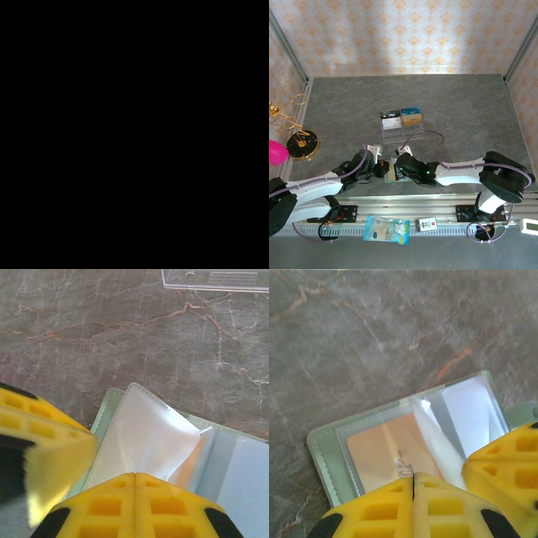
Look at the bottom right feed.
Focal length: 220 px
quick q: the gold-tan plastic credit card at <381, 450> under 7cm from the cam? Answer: no
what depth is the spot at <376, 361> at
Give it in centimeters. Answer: 14.5cm
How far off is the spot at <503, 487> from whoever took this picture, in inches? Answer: 3.2in
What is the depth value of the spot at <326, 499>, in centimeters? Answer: 11.3cm
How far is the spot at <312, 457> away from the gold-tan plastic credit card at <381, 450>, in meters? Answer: 0.037m
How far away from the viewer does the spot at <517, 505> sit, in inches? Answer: 2.9in
